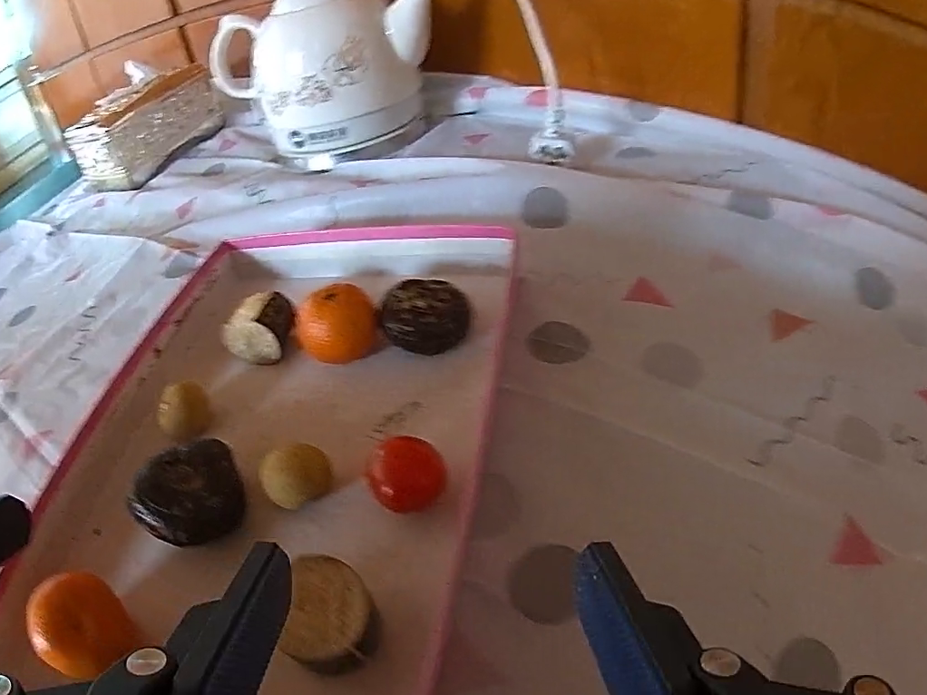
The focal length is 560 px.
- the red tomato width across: 1.2 inches
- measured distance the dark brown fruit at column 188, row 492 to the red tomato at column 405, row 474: 3.4 inches
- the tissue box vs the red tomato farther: the tissue box
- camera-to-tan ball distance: 8.2 inches
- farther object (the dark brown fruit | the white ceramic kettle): the white ceramic kettle
